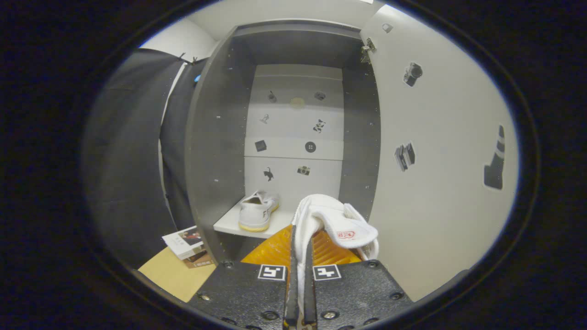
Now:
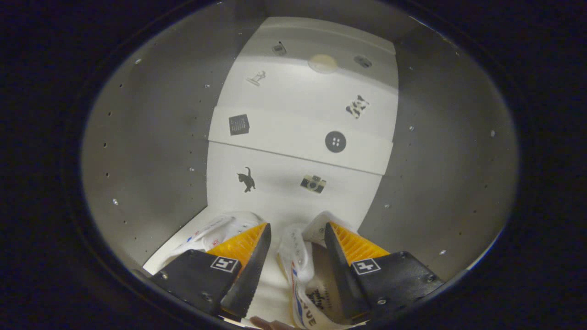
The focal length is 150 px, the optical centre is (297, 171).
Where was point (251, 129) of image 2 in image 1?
[267, 147]
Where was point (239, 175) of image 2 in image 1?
[264, 172]
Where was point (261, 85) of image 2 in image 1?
[267, 122]
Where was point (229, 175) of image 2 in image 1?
[259, 173]
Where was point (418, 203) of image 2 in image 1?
[354, 166]
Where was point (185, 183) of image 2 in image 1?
[237, 177]
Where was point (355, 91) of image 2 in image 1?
[316, 117]
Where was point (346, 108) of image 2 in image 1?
[313, 128]
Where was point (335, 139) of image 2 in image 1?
[310, 145]
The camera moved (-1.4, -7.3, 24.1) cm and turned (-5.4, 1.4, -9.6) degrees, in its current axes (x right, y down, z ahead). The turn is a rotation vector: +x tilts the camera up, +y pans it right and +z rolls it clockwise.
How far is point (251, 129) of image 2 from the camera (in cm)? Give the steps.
In image 1: (267, 147)
Lens distortion: too large to triangulate
Depth ≈ 23.8 cm
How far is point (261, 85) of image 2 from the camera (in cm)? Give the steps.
In image 1: (267, 122)
Lens distortion: too large to triangulate
Depth ≈ 21.9 cm
